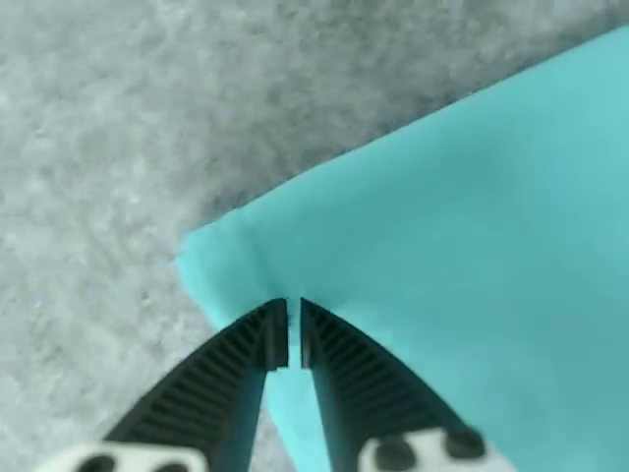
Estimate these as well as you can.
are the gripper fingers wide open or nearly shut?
The gripper fingers are nearly shut, with only a narrow gap between the tips.
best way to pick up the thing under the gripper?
Open the fingers, pinch the turquoise fabric near its corner, and lift gently so it doesn't slip out.
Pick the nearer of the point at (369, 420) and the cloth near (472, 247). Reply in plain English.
Closer: the point at (369, 420)
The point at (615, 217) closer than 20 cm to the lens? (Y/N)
Y
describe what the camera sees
A close-up of a turquoise cloth lying on a mottled grey surface, with the dark ribbed fingers of a gripper over it near one corner.
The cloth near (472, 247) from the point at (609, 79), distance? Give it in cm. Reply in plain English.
About 5.4 cm.
